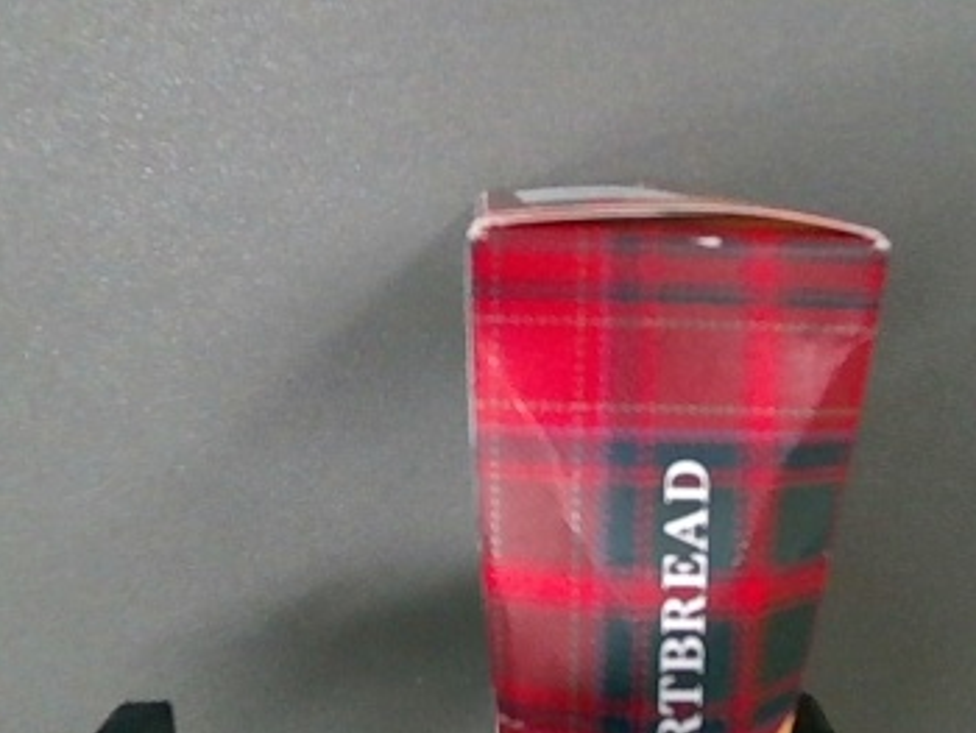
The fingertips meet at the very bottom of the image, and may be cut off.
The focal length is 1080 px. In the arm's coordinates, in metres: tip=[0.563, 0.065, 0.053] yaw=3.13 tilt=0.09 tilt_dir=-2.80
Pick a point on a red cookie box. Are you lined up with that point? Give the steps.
Red cookie box: pixel (673, 603)
Going straight down, the gripper lands at: (457, 606)
Error right in the image ≈ 0.021 m
Error up in the image ≈ 0.036 m
Image right, in the arm's axes = (cos(yaw), sin(yaw)) = (cos(3.13), sin(3.13)) = (-1.000, 0.012)
Image up, in the arm's axes = (-sin(yaw), cos(yaw)) = (-0.012, -1.000)
Move = error right × image right + error up × image up = 0.021 × (-1.000, 0.012) + 0.036 × (-0.012, -1.000) = (-0.021, -0.036) m
Target = tip + move = (0.563, 0.065) + (-0.021, -0.036) = (0.542, 0.029) m
Distance to move = √((-0.021)² + (-0.036)²) = 0.042 m
Lined up (within 0.02 m)? 0.042 ≥ 0.02, so no
